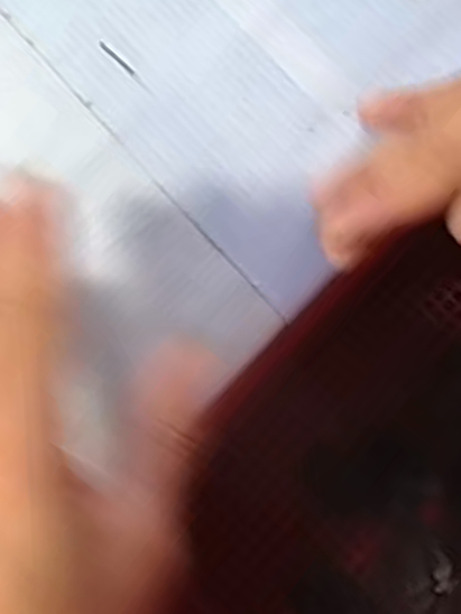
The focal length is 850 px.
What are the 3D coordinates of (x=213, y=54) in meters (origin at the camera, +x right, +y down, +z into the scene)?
(-0.007, -0.096, 0.317)

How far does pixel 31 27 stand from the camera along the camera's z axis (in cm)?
31.5

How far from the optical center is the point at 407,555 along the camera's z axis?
43.8cm

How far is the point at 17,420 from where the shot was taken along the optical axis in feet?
0.704

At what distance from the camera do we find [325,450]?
0.438 meters

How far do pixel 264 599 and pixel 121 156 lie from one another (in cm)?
24.5

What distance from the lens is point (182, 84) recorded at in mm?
315

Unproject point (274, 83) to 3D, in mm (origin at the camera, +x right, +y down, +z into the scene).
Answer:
(16, -84, 315)

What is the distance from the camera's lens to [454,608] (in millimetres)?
436

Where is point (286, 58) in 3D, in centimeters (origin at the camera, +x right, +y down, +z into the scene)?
(2.1, -9.4, 31.6)

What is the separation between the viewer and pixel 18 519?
0.204 meters

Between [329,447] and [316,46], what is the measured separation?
20.9cm

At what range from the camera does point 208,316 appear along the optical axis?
30.0 centimetres

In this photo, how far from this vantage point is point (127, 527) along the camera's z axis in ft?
0.719
